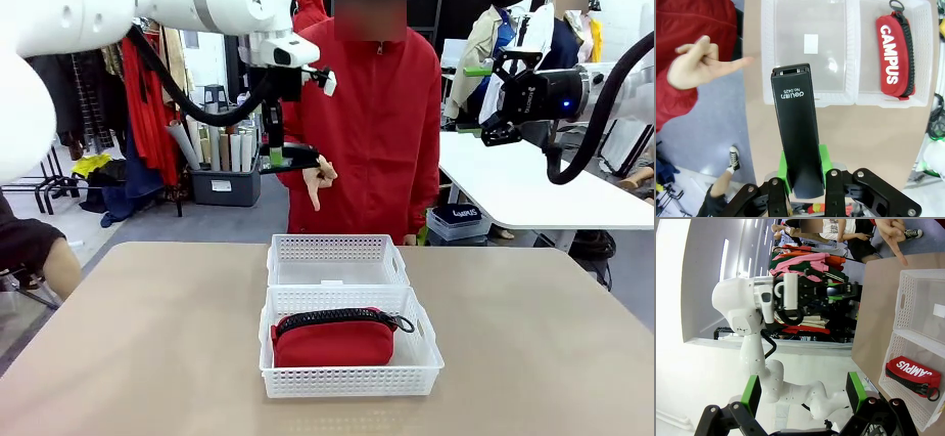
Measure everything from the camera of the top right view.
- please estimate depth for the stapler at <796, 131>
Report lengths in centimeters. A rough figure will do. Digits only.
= 12
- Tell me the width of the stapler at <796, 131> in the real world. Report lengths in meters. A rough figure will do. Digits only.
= 0.03
